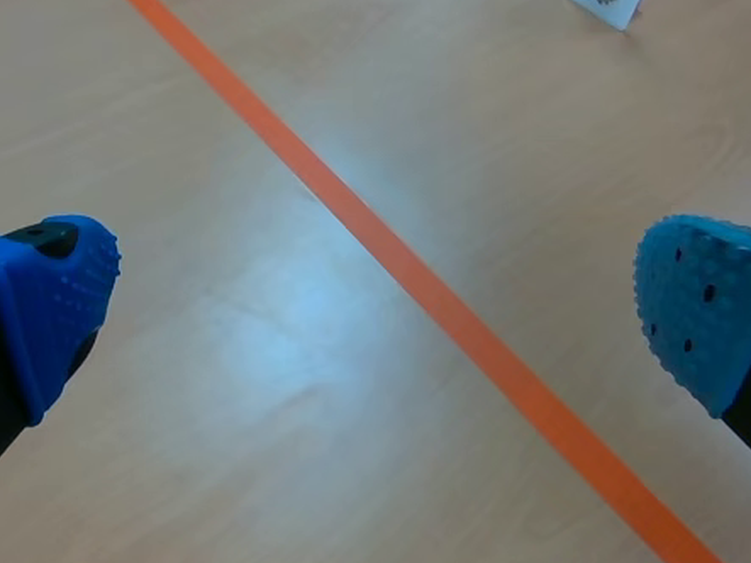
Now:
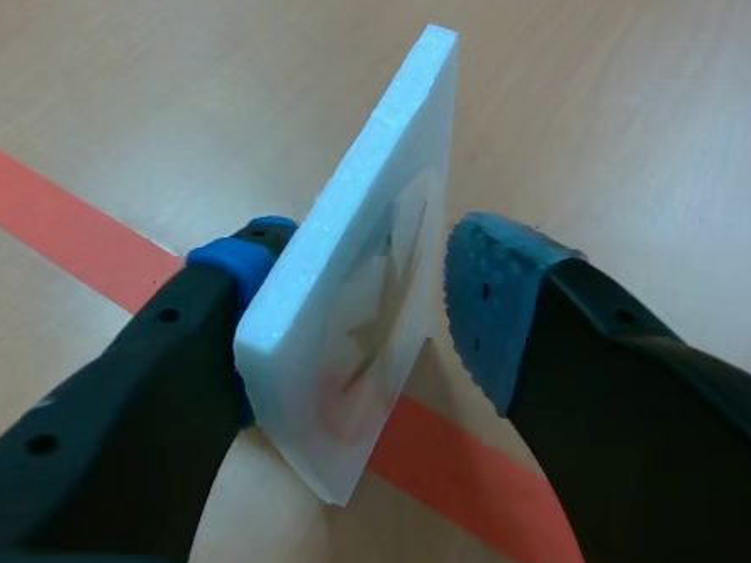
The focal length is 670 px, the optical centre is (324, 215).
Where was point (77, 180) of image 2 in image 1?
[333, 163]
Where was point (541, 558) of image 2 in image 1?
[491, 372]
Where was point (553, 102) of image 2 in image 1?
[583, 194]
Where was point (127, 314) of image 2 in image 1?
[344, 227]
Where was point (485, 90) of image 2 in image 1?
[549, 177]
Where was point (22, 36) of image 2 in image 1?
[319, 83]
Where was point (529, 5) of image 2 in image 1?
[594, 139]
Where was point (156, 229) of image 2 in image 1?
[365, 196]
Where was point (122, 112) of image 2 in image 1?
[361, 136]
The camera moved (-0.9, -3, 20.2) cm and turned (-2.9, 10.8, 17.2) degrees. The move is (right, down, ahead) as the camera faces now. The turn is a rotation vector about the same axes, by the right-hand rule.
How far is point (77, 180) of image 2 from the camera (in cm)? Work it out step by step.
Same point in image 1: (333, 163)
Lens distortion: small
Corrected for the turn = (333, 163) rotated by (2.9, -10.8, -17.2) degrees = (186, 147)
Shift in x = 186 − 77 = 109 px
Pixels from centre = 186 − 324 = -138 px
Depth = (focal length × move right − pixels from centre × move ahead) / shift = (670 × (-0.9) − (-138) × 20.2) / 109 = (-603 − (-2787.6)) / 109 = 2184.6 / 109 = 20.0 cm
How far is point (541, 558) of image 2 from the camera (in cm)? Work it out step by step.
Same point in image 1: (491, 372)
Lens distortion: small
Corrected for the turn = (491, 372) rotated by (2.9, -10.8, -17.2) degrees = (394, 297)
Shift in y = 297 − 558 = -261 px
Pixels from centre = 297 − 215 = 82 px
Depth = (focal length × move down − pixels from centre × move ahead) / shift = (670 × (-3) − 82 × 20.2) / (-261) = (-2010 − 1656.4) / (-261) = -3666.4 / (-261) = 14.0 cm
